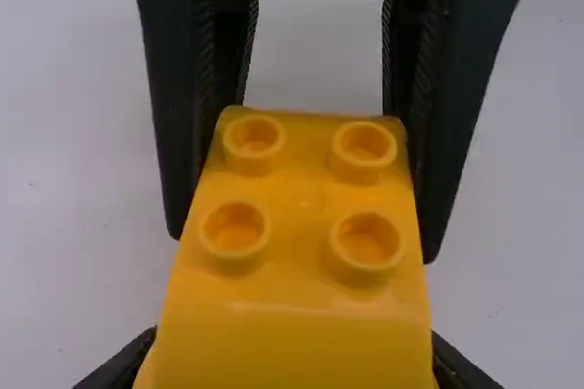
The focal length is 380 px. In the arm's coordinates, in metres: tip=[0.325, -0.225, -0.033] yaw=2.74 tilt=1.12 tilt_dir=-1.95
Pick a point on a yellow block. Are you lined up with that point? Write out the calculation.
Yellow block: at (304, 274)
Going straight down, the gripper lands at: (284, 347)
Error right in the picture ~ 0.006 m
Error up in the picture ~ -0.006 m (measured parallel to the ground, though from here the point appears above the landing spot)
Picture right, in the arm's axes = (cos(yaw), sin(yaw)) = (cos(2.74), sin(2.74)) = (-0.920, 0.391)
Picture up, in the arm's axes = (-sin(yaw), cos(yaw)) = (-0.391, -0.920)
Move = error right * picture right + error up * picture up = 0.006 * (-0.920, 0.391) + (-0.006) * (-0.391, -0.920) = (-0.003, 0.008) m
Target = tip + move = (0.325, -0.225) + (-0.003, 0.008) = (0.322, -0.217) m
Distance to move = sqrt((-0.003)**2 + 0.008**2) = 0.009 m
Lined up (within 0.02 m)? 0.009 < 0.02, so yes
